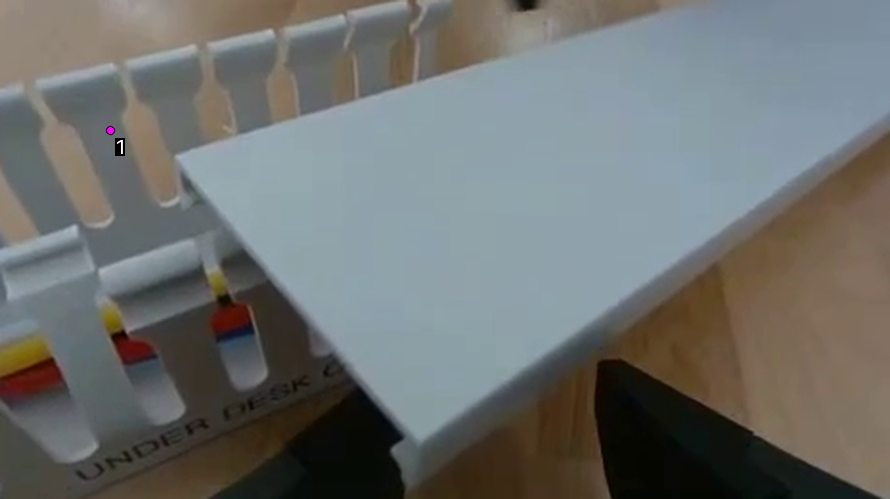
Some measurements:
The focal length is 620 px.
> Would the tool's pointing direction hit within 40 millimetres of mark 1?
no
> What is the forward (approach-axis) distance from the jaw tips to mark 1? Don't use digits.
twenty-five millimetres
